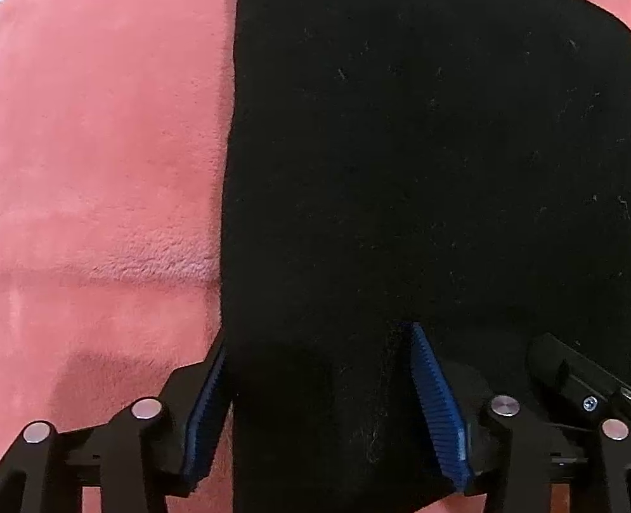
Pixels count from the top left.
camera depth of the black garment at <425, 164>:
132 millimetres.
farthest of the spot at <498, 420> and the pink blanket at <26, 189>:
The pink blanket at <26, 189>.
sensor-to-spot at <120, 61> distance:
142 millimetres.
point-to-point distance the black garment at <425, 164>–the spot at <435, 254>:
32 millimetres.
the spot at <435, 254> depth value:
128 millimetres.
the spot at <615, 293> camera depth:
134 millimetres.
